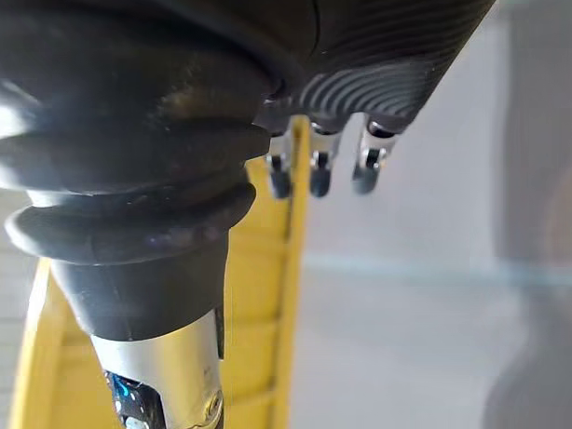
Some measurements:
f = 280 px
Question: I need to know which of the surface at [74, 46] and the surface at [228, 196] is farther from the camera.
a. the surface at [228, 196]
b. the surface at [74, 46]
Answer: a

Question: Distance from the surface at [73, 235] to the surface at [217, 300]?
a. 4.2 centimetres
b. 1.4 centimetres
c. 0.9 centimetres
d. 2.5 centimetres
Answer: a

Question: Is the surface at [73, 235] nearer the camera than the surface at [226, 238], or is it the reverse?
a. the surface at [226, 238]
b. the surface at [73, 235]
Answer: b

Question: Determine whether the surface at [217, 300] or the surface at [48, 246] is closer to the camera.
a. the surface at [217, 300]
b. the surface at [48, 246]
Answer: b

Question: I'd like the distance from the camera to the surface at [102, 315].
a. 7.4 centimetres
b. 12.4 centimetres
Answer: a

